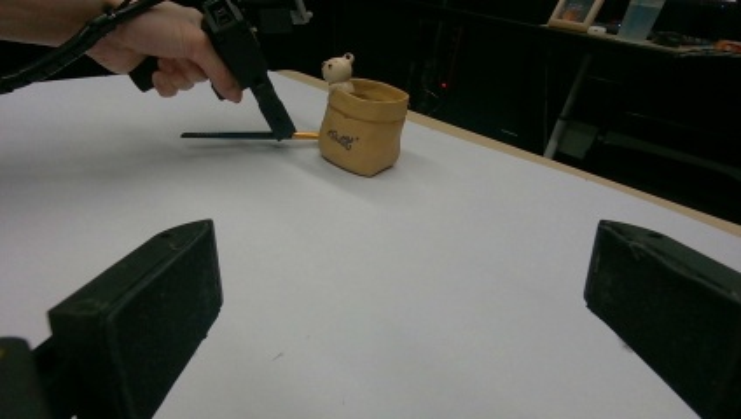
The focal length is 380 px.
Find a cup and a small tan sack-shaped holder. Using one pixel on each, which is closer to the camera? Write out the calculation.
Cup: at (638, 21), depth ≈ 110.2 cm
Small tan sack-shaped holder: at (366, 112), depth ≈ 34.5 cm
Depths: 34.5 < 110.2
Answer: small tan sack-shaped holder
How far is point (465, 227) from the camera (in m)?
0.322
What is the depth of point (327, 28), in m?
1.950
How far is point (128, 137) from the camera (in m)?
0.387
